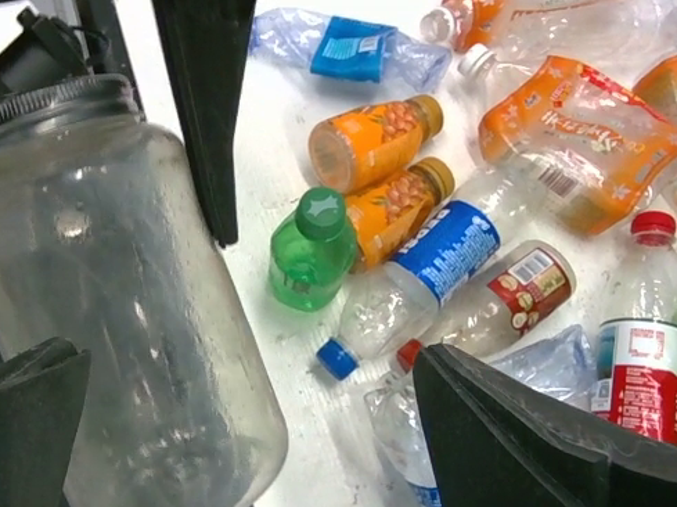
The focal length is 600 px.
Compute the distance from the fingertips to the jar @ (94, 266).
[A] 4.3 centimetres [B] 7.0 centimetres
A
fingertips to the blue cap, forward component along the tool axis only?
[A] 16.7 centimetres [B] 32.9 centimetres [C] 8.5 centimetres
A
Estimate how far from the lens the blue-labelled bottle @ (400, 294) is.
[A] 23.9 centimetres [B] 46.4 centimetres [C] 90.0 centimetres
B
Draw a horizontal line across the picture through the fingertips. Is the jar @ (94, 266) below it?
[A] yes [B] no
B
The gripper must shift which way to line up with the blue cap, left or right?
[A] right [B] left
A
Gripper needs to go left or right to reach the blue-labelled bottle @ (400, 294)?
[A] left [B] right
B
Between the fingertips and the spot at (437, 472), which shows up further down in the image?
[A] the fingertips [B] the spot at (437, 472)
B
